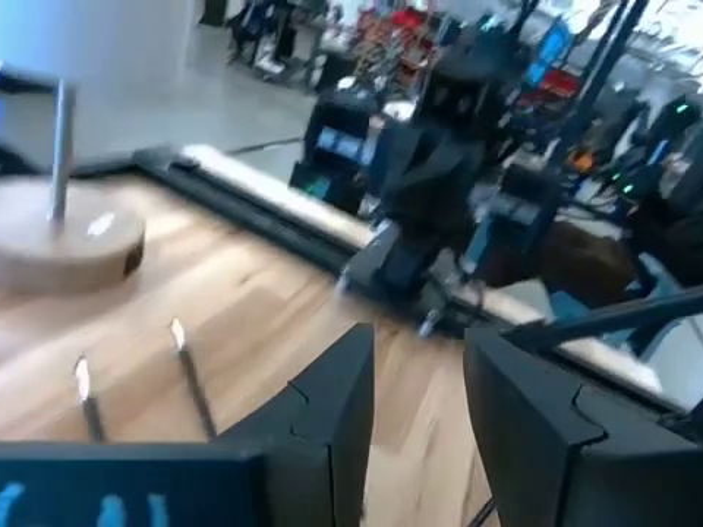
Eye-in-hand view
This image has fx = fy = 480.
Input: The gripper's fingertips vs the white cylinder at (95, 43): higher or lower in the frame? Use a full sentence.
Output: In the frame, the gripper's fingertips appear lower than the white cylinder at (95, 43).
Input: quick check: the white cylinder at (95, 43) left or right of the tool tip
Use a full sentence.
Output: The white cylinder at (95, 43) is positioned to the gripper's left.
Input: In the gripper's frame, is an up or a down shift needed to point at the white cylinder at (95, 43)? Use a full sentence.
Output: To aim directly at the white cylinder at (95, 43), the end effector must shift, in its own frame, up.
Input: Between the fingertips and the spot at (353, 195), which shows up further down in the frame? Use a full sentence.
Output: The fingertips are further down in the frame.
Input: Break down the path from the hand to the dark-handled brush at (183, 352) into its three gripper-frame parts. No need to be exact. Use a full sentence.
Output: Along the gripper's own axes, the dark-handled brush at (183, 352) is offset from the fingertips by 7 inches to the left, 5 inches down and 9 inches forward.
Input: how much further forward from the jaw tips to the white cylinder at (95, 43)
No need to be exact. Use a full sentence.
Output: Moving straight along its axis, the tool tip reaches the level of the white cylinder at (95, 43) after 9 inches.
